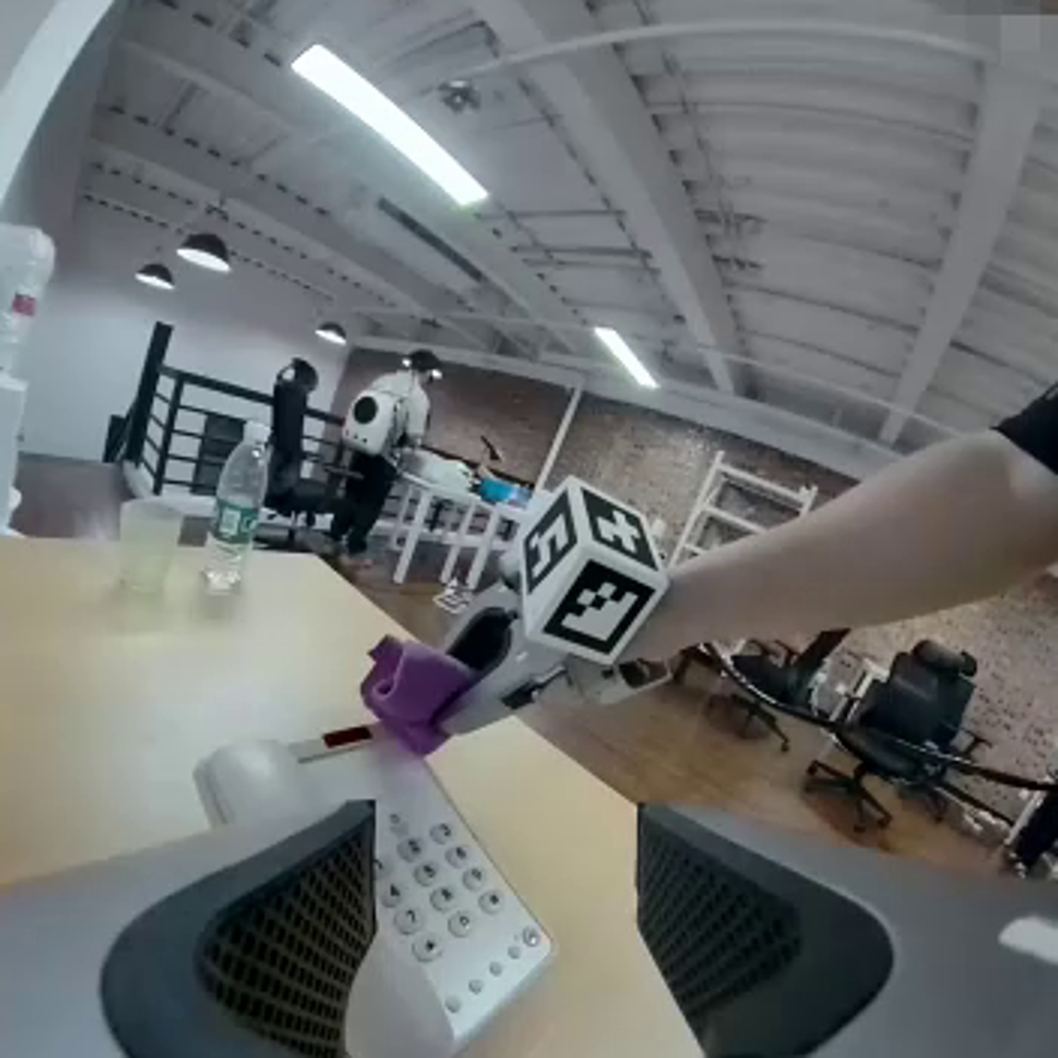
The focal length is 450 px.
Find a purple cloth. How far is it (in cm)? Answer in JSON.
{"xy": [410, 683], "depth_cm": 30.6}
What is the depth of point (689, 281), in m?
2.685
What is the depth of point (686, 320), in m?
3.265
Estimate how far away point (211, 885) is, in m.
0.049
